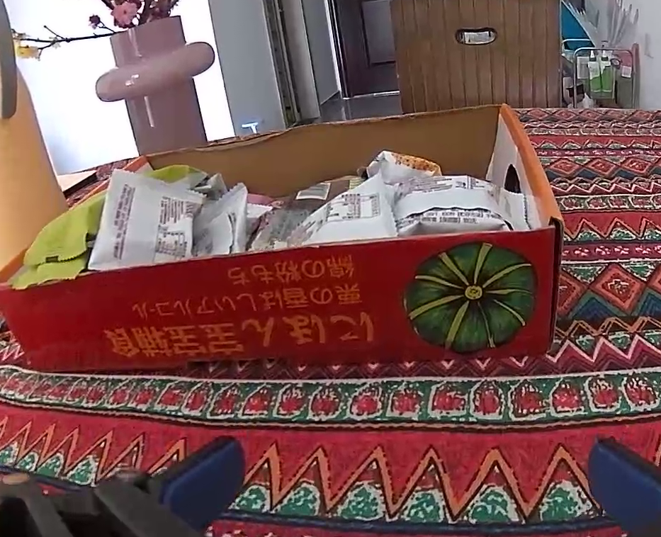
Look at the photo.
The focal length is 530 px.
the spot at (183, 361) range from camera = 277 mm
the spot at (446, 64) depth (from camera) = 1138 mm
Distance (the spot at (514, 536), the spot at (207, 79)) = 3000 mm
measured depth of the spot at (207, 79) = 2810 mm
depth to the spot at (318, 18) = 4074 mm
the spot at (514, 536) depth = 156 mm
